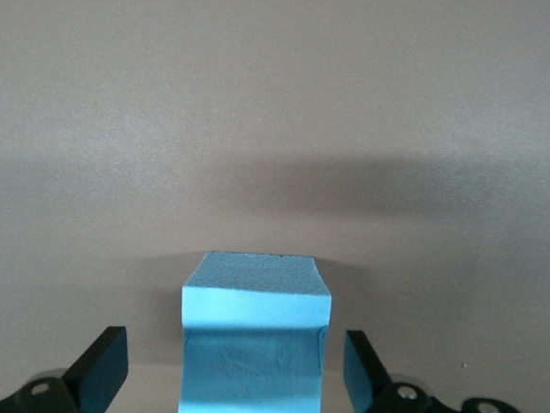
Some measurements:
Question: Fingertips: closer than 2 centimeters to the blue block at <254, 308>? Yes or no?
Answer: no

